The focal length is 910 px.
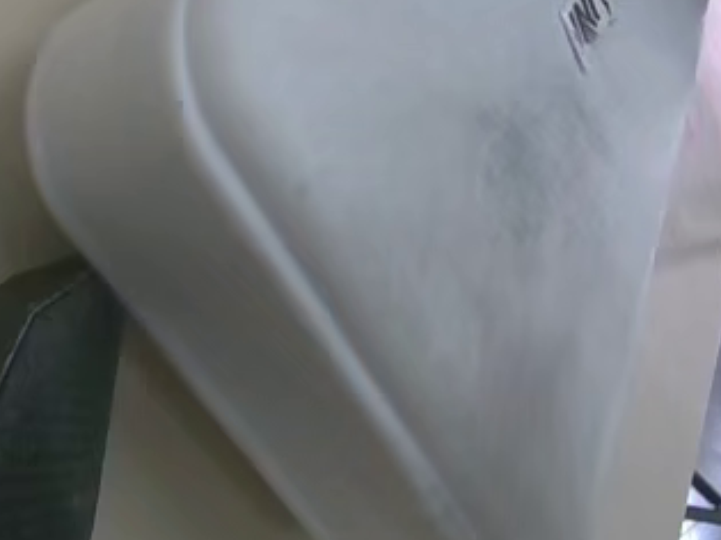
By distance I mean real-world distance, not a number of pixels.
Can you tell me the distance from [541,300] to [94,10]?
59mm

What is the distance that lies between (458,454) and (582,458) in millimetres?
26

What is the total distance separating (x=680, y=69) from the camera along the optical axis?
175 millimetres

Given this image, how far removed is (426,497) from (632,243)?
6.2 centimetres

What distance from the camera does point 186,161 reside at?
71 millimetres

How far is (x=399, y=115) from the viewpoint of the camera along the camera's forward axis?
0.284 feet

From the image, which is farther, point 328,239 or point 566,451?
point 566,451

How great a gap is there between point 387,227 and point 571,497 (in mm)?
43

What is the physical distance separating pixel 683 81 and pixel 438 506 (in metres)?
0.12

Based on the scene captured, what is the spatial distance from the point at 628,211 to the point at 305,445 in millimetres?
71

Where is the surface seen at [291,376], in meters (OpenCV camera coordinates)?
(-0.006, 0.009, 0.081)

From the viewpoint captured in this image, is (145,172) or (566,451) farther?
(566,451)

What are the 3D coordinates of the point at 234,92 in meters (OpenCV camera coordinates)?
(-0.010, -0.014, 0.070)

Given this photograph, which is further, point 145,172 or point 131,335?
point 131,335

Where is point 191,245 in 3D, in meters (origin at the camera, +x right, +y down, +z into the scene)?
(-0.014, -0.002, 0.075)

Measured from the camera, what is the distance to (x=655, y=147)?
156mm

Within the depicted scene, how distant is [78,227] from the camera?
7.9 centimetres

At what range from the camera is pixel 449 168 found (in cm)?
9.3

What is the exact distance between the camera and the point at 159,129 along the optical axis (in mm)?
71

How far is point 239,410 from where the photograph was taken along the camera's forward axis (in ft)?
0.29

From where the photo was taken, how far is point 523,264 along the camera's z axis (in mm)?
103
